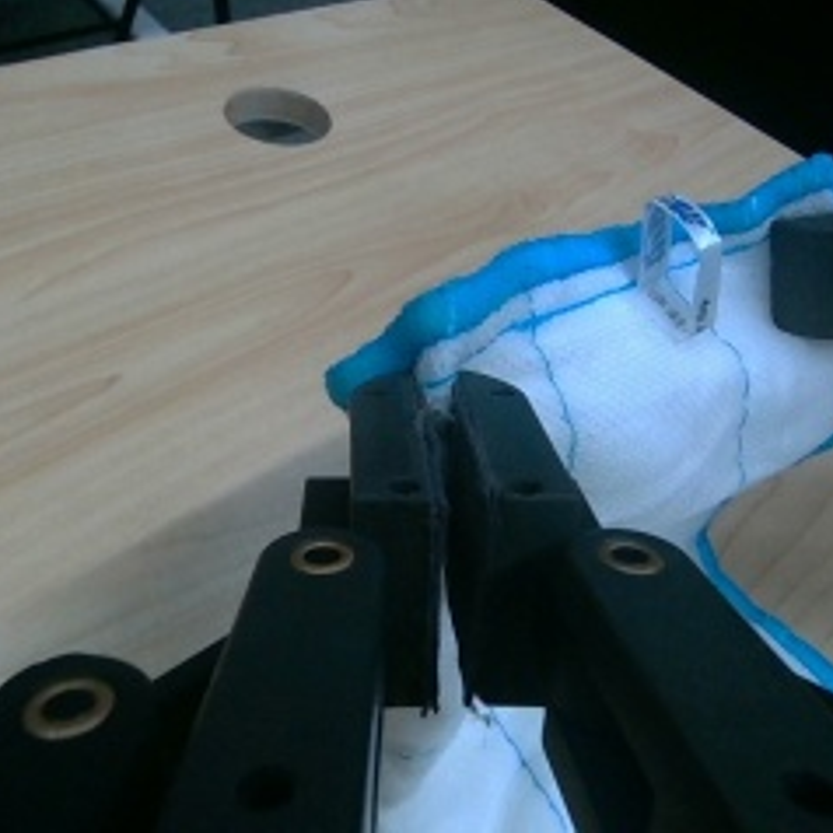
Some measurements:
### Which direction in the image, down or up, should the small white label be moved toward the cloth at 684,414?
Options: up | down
down

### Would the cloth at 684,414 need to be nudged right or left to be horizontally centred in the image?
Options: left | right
left

